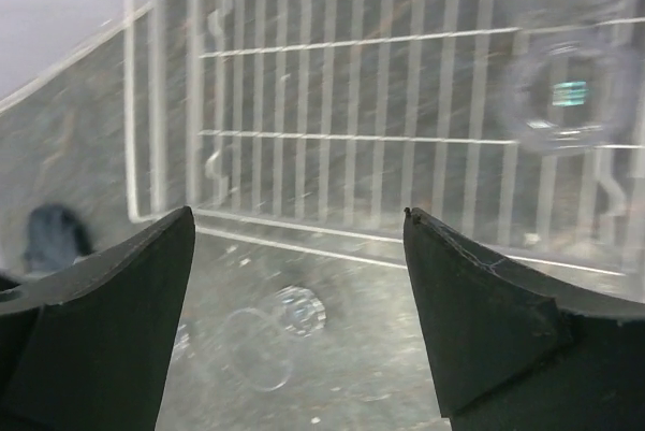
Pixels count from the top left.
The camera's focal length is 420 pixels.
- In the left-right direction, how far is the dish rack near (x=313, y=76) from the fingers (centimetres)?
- Right: 1.5 cm
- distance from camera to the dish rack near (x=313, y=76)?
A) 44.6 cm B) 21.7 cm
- A
